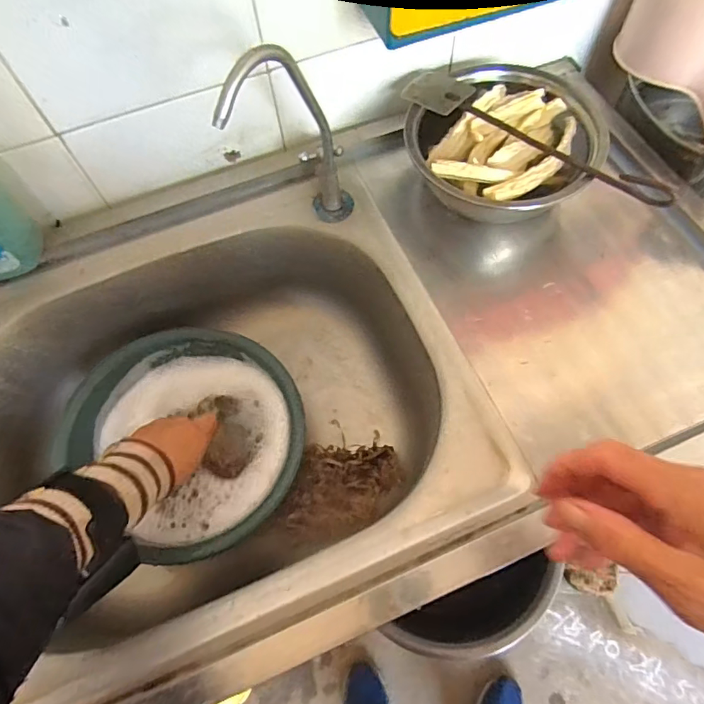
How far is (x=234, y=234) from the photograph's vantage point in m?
0.51

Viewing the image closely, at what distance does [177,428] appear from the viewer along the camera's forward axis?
46.3 centimetres

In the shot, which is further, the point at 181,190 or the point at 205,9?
the point at 181,190

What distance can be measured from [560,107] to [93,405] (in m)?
0.56

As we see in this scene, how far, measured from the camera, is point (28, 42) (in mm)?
361

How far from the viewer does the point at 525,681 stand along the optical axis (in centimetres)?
97.1

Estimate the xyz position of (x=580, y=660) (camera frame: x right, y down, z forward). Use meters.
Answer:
(0.471, 0.636, 0.997)

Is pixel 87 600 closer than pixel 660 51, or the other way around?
pixel 87 600

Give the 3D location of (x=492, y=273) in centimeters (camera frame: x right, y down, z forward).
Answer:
(13.8, -7.7, 47.5)

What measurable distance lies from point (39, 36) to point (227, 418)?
1.205 ft

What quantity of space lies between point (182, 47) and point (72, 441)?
38.4 centimetres

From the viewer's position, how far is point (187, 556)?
432mm

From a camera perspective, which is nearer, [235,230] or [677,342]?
[677,342]

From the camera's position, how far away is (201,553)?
1.439 ft

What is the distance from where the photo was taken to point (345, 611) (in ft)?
1.11

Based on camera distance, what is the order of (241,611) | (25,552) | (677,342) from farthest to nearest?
(677,342) > (241,611) > (25,552)

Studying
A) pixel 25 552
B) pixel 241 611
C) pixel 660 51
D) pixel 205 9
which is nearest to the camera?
pixel 25 552

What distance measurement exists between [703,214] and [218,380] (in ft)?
1.73

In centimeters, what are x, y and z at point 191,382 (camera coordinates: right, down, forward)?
(-18.3, 3.5, 55.1)

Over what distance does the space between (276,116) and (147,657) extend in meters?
0.48

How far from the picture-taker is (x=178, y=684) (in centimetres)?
31.8

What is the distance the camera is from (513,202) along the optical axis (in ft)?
1.42

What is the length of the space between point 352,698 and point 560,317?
0.89 meters
